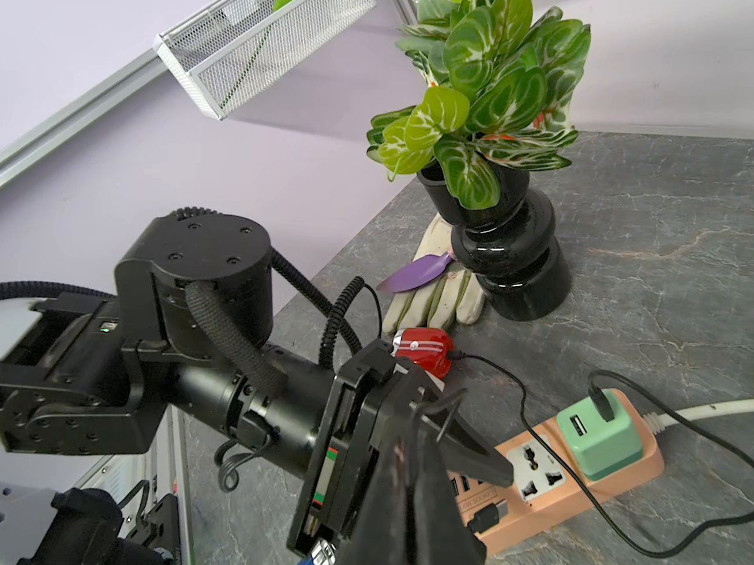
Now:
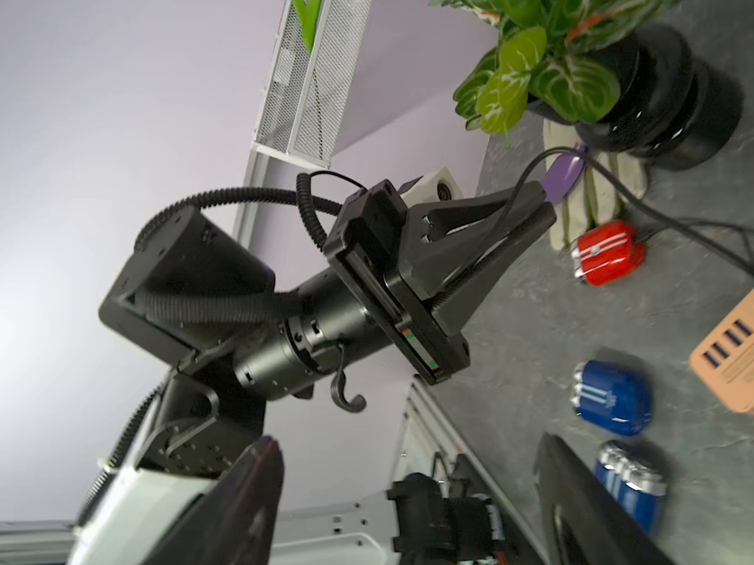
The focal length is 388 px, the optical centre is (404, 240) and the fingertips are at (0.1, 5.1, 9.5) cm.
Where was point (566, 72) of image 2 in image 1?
[467, 159]
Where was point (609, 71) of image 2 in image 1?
[497, 184]
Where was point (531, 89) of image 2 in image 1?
[434, 151]
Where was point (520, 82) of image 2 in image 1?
[429, 131]
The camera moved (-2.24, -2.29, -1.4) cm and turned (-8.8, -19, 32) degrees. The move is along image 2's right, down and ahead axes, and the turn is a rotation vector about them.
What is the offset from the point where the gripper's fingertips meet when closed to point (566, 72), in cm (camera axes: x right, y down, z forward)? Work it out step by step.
In image 1: (467, 159)
Lens distortion: small, but non-square pixels can throw off triangulation
Depth ≈ 21.8 cm
Right of the camera ≈ 9.1 cm
Down from the camera ≈ -8.8 cm
From the fingertips = (right, down, depth) − fingertips = (9.1, -8.8, 21.8) − (0.1, 5.1, 9.5) = (9.0, -13.9, 12.3) cm
Is that point where the fingertips would close? no
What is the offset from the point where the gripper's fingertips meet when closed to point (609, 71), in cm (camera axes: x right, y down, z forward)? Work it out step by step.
In image 1: (497, 184)
Lens distortion: small, but non-square pixels can throw off triangulation
Depth ≈ 21.8 cm
Right of the camera ≈ 11.5 cm
Down from the camera ≈ -8.8 cm
From the fingertips = (right, down, depth) − fingertips = (11.5, -8.8, 21.8) − (0.1, 5.1, 9.5) = (11.4, -13.9, 12.3) cm
Is that point where the fingertips would close? no
